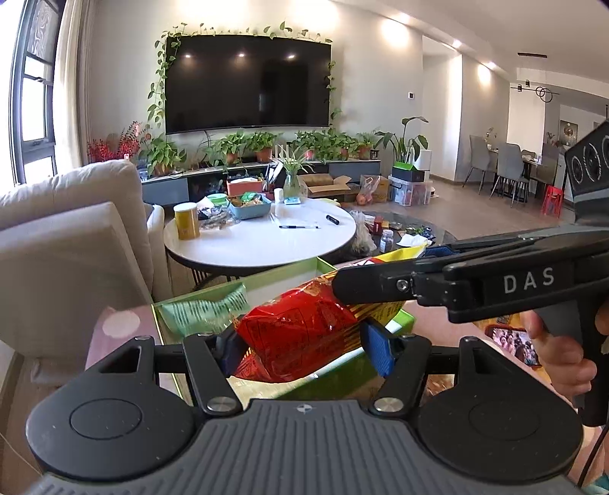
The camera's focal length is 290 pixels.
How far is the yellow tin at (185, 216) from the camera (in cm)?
101.5
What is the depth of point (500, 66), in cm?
323.3
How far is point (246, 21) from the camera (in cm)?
193.8
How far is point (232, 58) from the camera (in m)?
2.041
